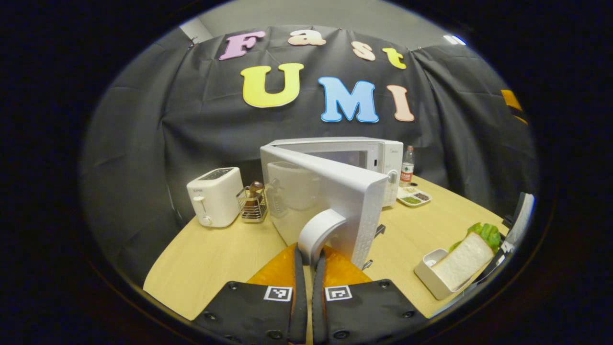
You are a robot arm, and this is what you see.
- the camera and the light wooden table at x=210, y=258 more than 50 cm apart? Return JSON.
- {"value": false}
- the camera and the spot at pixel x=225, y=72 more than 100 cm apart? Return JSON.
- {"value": false}
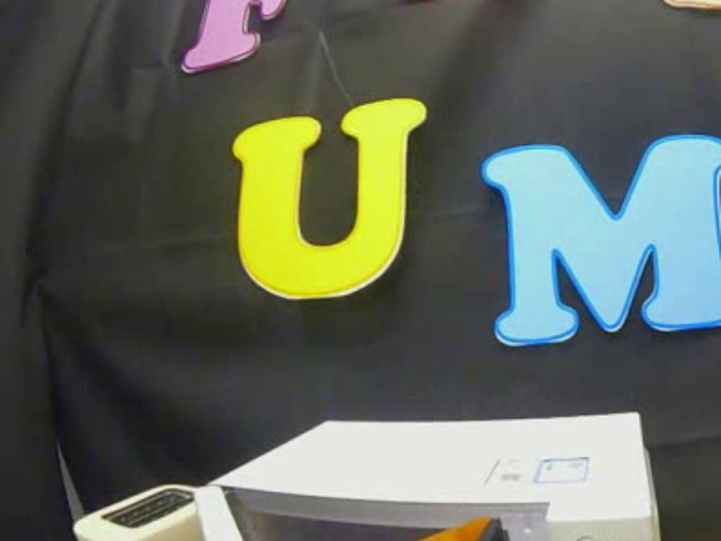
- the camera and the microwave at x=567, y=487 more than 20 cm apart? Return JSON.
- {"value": true}
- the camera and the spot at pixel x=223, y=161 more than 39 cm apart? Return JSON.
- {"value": true}
